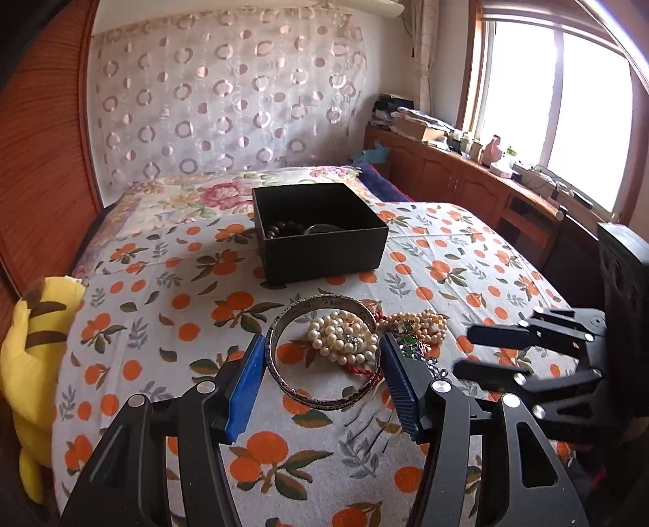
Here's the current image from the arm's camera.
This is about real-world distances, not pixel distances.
Prompt: What is the direct line distance between the spot at pixel (165, 370) and the spot at pixel (134, 242)? Roughly is fine. Write numbers in words.
Response: nine inches

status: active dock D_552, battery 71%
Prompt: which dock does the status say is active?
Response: D_552

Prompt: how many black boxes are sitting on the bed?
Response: just one

Prompt: How far would I have to move to get from the point at (325, 260) to the bed at (152, 300) in a straight line? Roughly is fine. Write numbers in words.
Response: seven inches

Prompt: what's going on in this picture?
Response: a black gripper is holding a round bangle over a bed with a patterned sheet, with beaded jewellery and a black box lying on it.

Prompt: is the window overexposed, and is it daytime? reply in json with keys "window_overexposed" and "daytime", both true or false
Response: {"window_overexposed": true, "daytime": true}

